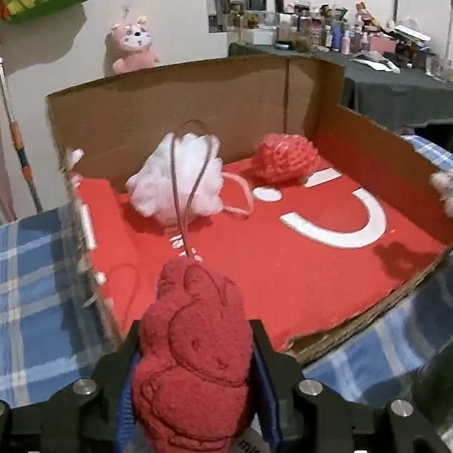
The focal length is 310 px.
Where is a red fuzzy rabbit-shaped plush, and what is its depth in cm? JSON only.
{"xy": [191, 377], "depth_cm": 8.2}
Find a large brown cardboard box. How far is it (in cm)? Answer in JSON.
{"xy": [245, 98], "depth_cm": 34.1}
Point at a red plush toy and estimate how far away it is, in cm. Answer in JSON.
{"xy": [282, 158], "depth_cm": 33.1}
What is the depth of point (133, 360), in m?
0.092
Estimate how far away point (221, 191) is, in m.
0.345
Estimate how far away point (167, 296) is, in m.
0.102
